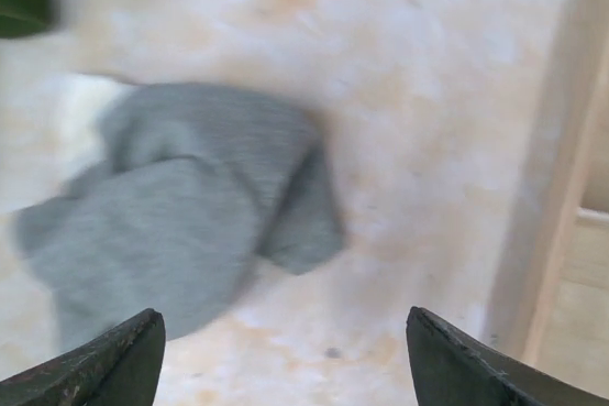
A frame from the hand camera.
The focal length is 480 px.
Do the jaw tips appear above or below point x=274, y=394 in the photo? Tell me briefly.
The jaw tips appear above point x=274, y=394 in the photo.

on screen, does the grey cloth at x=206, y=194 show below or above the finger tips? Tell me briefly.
The grey cloth at x=206, y=194 appears above the finger tips in the camera image.

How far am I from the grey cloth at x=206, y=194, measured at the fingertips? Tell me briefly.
The grey cloth at x=206, y=194 sits 11 centimeters from the gripper's fingertips.

